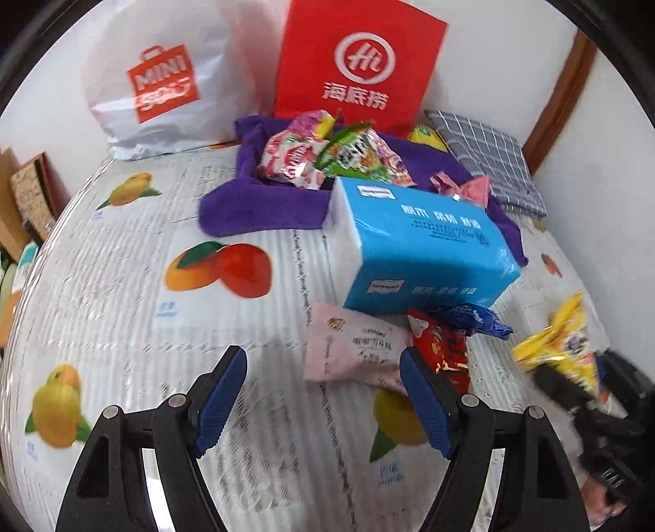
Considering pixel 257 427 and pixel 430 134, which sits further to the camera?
pixel 430 134

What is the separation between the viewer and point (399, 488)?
0.344 feet

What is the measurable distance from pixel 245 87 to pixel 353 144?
0.682 ft

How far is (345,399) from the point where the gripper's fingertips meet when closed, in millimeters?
37

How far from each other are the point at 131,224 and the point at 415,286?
9.99 inches

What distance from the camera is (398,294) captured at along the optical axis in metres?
0.161

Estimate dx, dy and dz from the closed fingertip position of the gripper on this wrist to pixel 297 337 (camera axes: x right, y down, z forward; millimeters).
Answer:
(-16, -1, 28)

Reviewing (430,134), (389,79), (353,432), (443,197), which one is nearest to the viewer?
(353,432)

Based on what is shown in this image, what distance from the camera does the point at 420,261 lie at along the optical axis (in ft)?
0.468

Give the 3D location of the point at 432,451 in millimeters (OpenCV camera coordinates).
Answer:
(68, 104, 121)

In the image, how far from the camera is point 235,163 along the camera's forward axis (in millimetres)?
270

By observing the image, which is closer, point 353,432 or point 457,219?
point 353,432

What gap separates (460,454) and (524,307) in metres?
0.265

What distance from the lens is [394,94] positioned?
0.961ft

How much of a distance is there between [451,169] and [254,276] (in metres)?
0.366

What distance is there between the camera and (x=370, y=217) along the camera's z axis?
15.1 centimetres

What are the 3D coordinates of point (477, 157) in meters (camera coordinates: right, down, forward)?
(0.305, -0.250, 0.382)

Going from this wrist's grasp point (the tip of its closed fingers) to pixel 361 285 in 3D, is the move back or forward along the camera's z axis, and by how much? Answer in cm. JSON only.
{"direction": "forward", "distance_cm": 1.9}

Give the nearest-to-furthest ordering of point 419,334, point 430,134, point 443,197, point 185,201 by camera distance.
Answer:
point 419,334 → point 443,197 → point 185,201 → point 430,134

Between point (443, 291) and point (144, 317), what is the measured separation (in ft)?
0.693

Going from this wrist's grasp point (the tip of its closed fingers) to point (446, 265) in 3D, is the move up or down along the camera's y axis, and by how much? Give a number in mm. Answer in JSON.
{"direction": "up", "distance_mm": 47}

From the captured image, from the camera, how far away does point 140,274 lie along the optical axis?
6.27 inches

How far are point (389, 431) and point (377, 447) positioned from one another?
0.013 meters

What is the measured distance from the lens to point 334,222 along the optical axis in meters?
0.187

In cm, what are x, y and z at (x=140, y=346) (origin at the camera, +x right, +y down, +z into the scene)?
(-11.8, 4.1, 12.9)

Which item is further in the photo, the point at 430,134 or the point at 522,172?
the point at 522,172

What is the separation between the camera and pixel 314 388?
0.140 m
